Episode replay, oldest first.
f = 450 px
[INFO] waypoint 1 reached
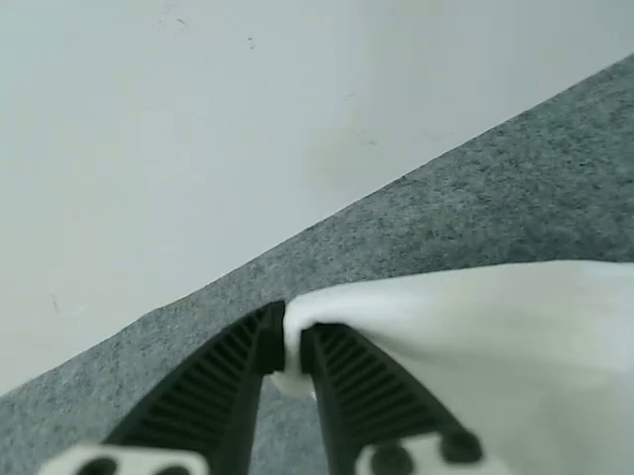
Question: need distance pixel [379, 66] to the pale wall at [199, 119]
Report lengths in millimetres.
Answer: 98 millimetres.

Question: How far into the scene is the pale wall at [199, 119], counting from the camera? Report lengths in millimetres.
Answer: 231 millimetres.

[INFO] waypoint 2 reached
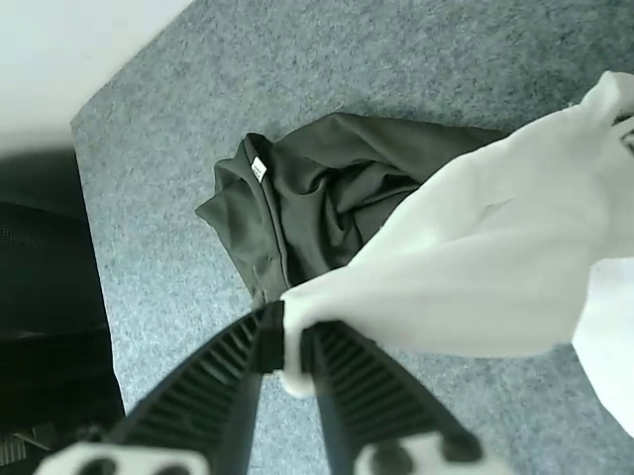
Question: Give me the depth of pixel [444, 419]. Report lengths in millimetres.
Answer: 84 millimetres.

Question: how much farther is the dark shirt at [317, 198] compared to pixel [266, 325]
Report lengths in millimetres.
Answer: 192 millimetres.

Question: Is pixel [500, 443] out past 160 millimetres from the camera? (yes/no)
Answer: Yes.

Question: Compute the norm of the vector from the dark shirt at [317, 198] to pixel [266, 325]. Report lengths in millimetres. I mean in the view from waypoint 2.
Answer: 199 millimetres.

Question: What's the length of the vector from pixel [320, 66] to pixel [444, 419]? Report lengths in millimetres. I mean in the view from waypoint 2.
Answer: 329 millimetres.

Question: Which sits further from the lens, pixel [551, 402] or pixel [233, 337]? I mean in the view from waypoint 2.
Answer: Pixel [551, 402].

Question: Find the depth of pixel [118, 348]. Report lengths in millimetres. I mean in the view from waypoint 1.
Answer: 319 millimetres.

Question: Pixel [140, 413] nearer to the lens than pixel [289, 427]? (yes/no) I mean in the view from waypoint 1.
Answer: Yes.

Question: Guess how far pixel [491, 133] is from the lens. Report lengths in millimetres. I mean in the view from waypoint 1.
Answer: 281 millimetres.

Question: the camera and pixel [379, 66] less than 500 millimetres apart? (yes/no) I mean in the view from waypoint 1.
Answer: Yes.

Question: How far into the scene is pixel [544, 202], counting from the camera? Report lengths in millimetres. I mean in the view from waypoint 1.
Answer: 243 millimetres.

